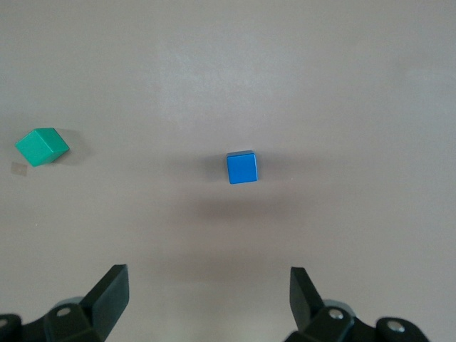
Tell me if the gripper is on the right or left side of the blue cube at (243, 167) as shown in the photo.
left
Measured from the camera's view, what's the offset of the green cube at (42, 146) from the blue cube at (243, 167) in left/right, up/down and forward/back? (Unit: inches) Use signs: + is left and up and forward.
13.6, 1.4, -0.4
